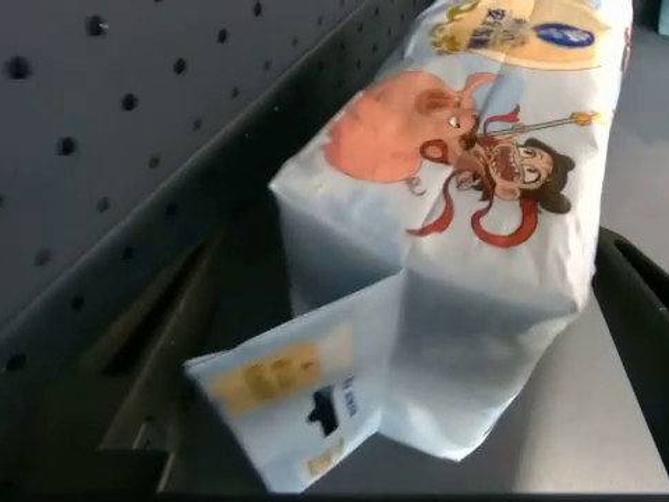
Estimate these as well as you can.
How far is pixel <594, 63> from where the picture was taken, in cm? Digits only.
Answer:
13.2
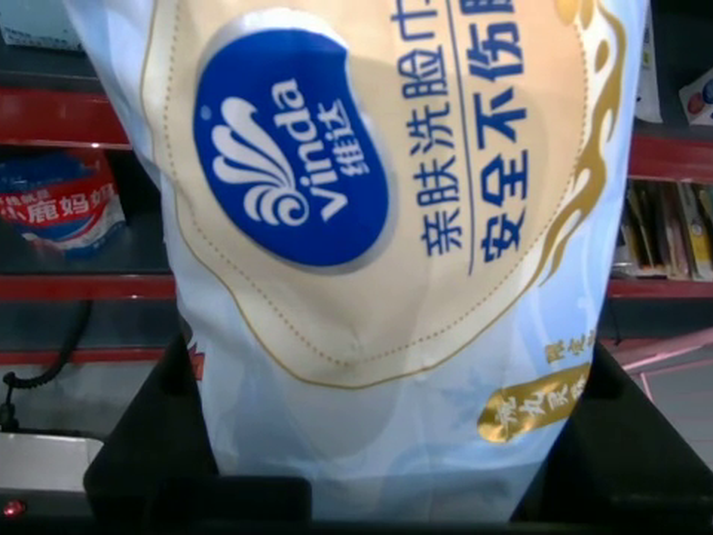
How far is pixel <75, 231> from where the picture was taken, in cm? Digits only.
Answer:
62.4
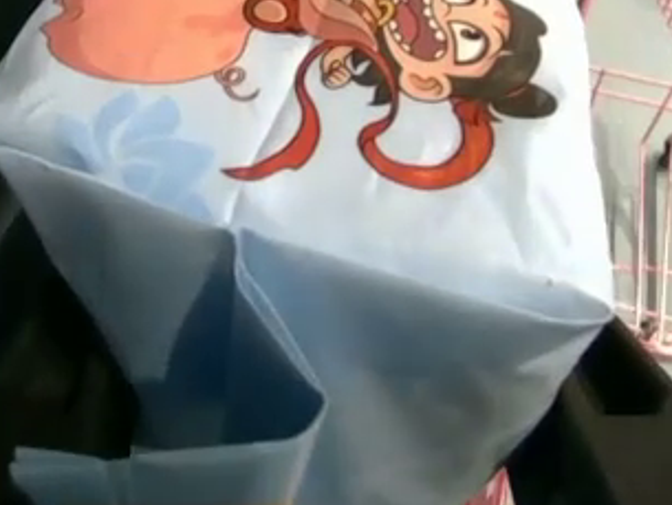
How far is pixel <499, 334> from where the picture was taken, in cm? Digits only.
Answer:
7.1
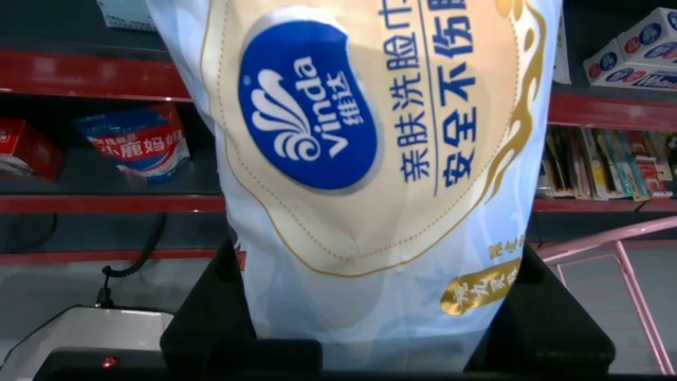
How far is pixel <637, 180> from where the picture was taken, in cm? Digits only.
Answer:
88.7
